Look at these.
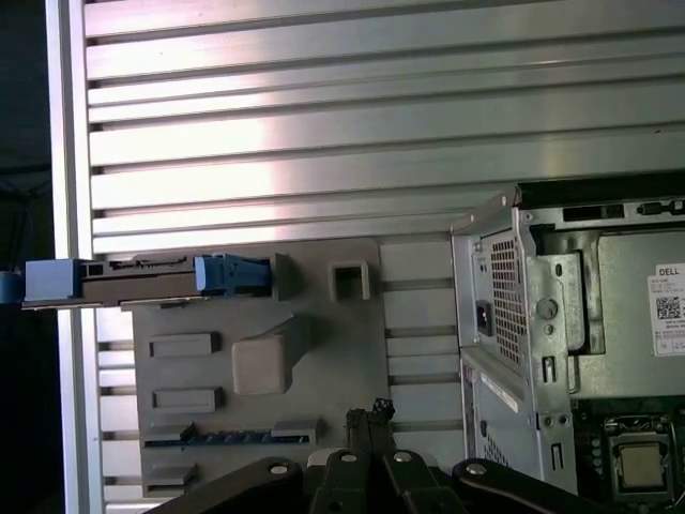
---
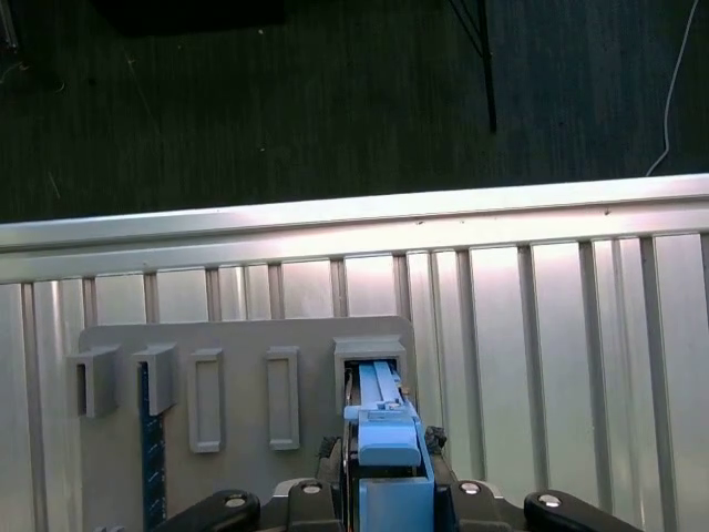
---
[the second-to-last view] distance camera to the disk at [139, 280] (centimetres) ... 21.6
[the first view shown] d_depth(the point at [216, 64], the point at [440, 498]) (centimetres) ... 28.4
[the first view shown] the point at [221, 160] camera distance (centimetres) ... 37.4
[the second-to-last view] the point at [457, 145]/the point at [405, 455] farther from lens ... point at [457, 145]
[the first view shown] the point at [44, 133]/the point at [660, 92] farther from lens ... point at [44, 133]
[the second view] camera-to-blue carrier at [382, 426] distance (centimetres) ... 13.1
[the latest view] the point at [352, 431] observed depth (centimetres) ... 14.3
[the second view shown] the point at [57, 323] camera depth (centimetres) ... 27.5
